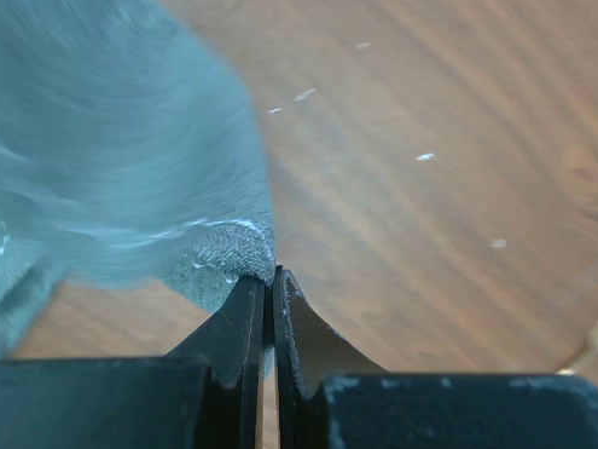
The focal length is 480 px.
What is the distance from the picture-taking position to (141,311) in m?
0.33

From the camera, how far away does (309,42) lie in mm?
307

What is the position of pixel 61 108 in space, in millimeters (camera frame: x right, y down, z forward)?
(-152, -74, 294)

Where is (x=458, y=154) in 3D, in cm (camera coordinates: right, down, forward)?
(11.1, -4.9, 33.5)

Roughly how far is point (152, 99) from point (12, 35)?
0.09m

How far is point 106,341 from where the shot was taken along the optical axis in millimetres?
332

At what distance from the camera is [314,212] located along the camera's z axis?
1.087ft

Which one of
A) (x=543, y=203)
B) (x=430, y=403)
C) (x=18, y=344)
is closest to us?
(x=430, y=403)

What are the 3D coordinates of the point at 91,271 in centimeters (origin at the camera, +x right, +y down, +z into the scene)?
(-14.3, 3.2, 32.0)

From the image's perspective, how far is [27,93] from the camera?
0.29 metres

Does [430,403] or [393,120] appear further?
[393,120]

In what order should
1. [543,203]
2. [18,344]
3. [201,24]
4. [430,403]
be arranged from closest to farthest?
[430,403] → [201,24] → [18,344] → [543,203]

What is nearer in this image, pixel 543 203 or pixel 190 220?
pixel 190 220

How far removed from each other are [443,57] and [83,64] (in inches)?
9.23

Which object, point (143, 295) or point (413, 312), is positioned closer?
point (143, 295)

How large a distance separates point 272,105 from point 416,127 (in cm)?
9.9

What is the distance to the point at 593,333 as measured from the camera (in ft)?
1.24

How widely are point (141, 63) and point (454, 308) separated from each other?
0.28 meters

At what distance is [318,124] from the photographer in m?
0.32

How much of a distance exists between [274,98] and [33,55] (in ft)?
0.50

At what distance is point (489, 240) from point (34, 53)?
0.33 metres

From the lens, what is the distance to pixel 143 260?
32.1 centimetres

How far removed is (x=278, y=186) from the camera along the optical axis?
32.4 centimetres
